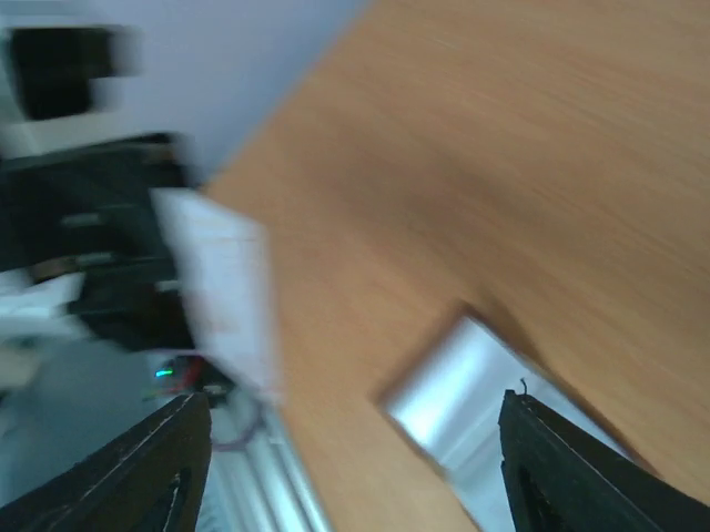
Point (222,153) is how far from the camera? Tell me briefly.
The camera sees point (222,153) at a depth of 0.731 meters.

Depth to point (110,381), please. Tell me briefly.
The z-distance from the camera to point (110,381) is 0.594 meters.

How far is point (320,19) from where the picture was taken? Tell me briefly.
From the lens, point (320,19) is about 0.679 meters away.

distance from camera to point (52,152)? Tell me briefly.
The range from the camera to point (52,152) is 0.206 meters.

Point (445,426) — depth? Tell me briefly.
The image puts point (445,426) at a depth of 0.293 meters.

